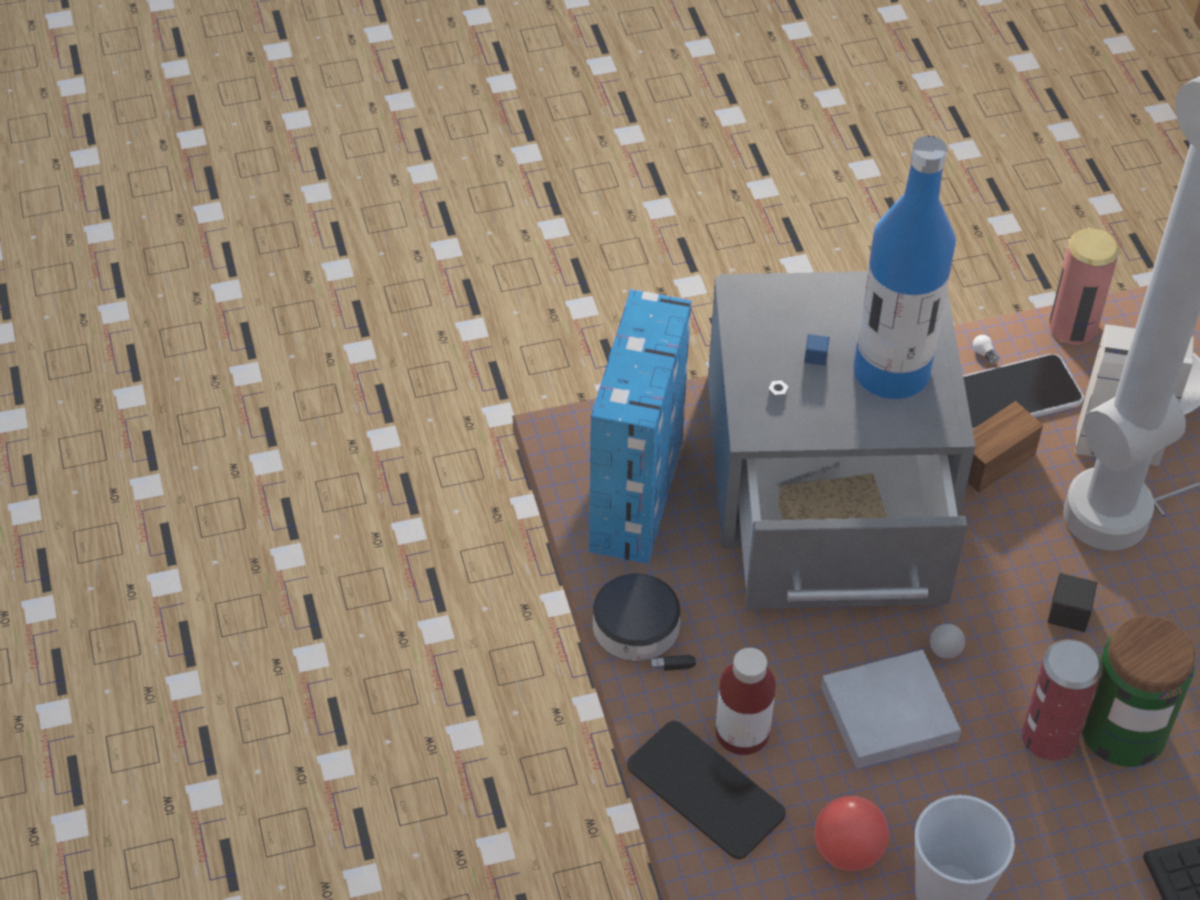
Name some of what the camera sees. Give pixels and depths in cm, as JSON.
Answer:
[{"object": "block", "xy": [1003, 445], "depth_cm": 229.3}]

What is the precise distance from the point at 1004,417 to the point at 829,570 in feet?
0.955

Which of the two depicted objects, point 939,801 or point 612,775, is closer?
point 939,801

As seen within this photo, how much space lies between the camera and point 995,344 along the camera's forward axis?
8.011 feet

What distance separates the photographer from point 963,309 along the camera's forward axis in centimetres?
332.6

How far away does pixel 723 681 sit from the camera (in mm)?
2065

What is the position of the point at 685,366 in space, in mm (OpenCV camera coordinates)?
(85, -83, 2244)

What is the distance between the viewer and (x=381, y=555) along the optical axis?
9.972 ft

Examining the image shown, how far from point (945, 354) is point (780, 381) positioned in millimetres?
172

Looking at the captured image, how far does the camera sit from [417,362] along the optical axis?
10.670 ft

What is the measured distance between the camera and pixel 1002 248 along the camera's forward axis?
3.404 meters

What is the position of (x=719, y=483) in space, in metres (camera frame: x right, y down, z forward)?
(0.121, 0.034, 2.285)

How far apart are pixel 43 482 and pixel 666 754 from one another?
132.3 cm

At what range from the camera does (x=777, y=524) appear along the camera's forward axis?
211.0 centimetres

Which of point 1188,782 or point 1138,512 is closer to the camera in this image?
point 1188,782

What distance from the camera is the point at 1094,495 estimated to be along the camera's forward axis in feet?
7.376

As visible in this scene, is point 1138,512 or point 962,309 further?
point 962,309

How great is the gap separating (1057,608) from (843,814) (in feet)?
1.113
